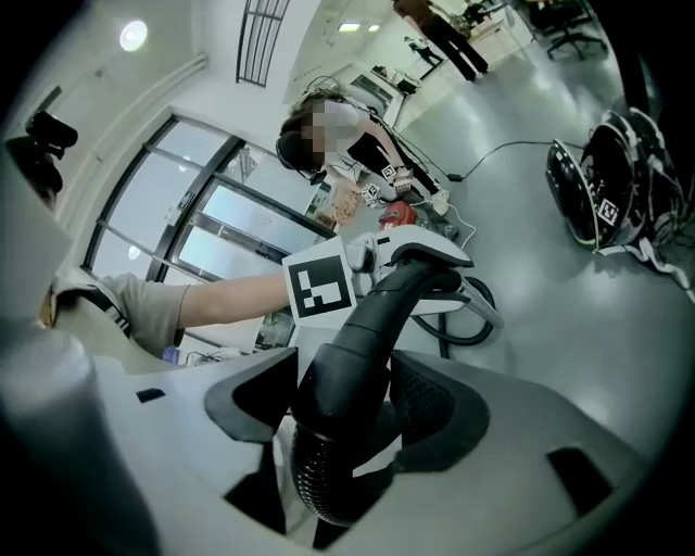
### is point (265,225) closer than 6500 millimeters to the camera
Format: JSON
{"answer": true}

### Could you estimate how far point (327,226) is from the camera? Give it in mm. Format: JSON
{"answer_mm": 3173}

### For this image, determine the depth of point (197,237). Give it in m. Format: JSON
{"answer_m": 2.159}

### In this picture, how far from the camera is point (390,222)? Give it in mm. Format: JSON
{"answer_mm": 849}

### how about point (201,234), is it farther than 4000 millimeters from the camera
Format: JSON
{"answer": false}

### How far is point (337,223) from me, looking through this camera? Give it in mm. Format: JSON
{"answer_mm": 3240}

